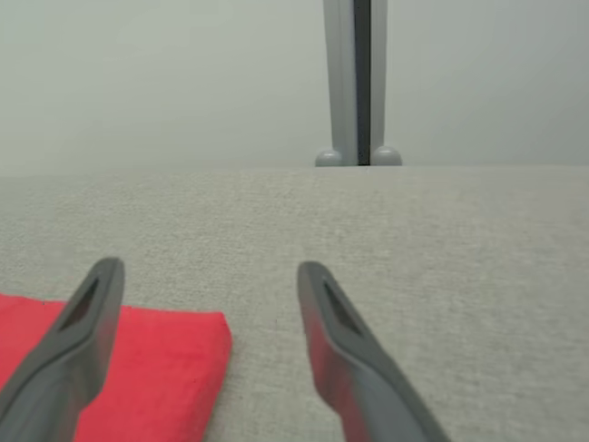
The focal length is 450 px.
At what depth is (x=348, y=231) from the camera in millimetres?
285

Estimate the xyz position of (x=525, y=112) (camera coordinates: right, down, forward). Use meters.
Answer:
(0.278, -0.131, 0.605)

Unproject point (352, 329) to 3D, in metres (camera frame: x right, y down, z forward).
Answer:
(0.011, 0.021, 0.089)

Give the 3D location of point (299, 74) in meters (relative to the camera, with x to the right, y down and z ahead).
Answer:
(0.003, -0.195, 0.624)

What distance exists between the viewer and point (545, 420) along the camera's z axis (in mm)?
170

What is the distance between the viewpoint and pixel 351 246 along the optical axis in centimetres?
27.0

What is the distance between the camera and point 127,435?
0.15 metres

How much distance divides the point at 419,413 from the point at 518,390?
13.1cm

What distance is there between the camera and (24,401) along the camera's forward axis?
62mm

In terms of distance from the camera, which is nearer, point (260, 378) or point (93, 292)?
point (93, 292)

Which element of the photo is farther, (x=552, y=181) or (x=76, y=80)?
(x=76, y=80)

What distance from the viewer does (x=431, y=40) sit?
581 millimetres

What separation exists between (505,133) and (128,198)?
1.591 ft

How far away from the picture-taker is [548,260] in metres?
0.25

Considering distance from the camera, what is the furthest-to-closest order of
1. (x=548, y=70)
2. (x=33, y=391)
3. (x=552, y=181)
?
(x=548, y=70) → (x=552, y=181) → (x=33, y=391)

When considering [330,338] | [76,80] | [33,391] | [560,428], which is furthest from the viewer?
[76,80]

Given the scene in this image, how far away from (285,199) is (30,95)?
61.5cm

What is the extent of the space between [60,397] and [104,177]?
40.0cm

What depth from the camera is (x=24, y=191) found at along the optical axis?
0.43 metres

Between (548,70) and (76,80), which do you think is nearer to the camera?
(548,70)

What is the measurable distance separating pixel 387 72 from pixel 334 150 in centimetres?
12.3

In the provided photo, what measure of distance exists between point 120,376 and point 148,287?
89 mm

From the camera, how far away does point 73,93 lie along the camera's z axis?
0.70 metres
